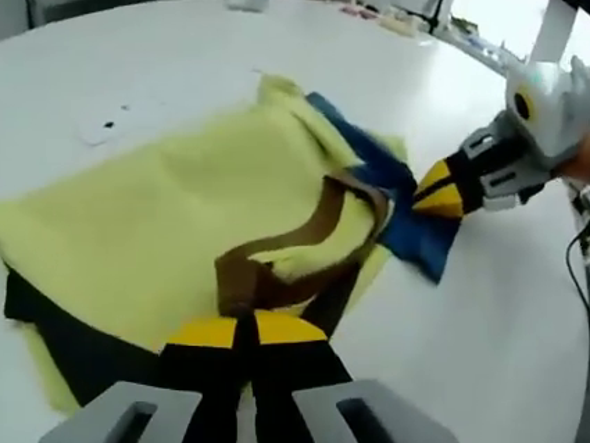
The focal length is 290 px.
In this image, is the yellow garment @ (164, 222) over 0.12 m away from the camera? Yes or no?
yes

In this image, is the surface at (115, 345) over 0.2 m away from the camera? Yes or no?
no

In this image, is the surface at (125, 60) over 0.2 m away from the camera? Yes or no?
yes

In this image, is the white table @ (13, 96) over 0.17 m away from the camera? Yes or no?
yes

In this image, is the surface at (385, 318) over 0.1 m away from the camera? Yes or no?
yes

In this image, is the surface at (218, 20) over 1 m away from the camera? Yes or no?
no

